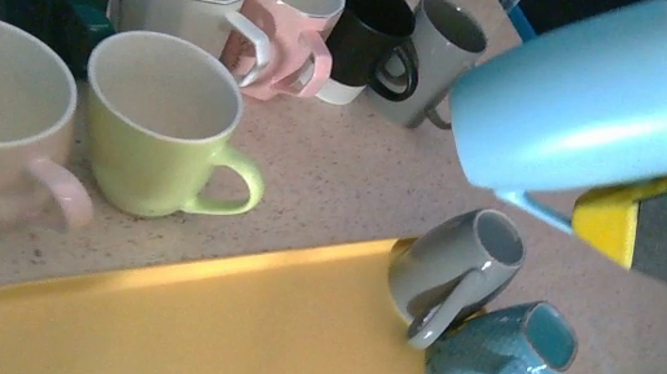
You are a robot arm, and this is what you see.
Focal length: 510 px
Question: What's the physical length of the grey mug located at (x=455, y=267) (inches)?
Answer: Approx. 4.7 inches.

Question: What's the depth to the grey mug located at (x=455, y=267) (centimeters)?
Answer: Approx. 37.8 centimeters.

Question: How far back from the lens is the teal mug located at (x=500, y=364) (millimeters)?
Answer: Approx. 354 millimeters.

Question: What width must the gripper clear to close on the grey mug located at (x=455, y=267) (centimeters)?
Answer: Approx. 7.4 centimeters.

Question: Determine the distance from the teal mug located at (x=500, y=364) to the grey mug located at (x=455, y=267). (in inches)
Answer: Approx. 3.1 inches.

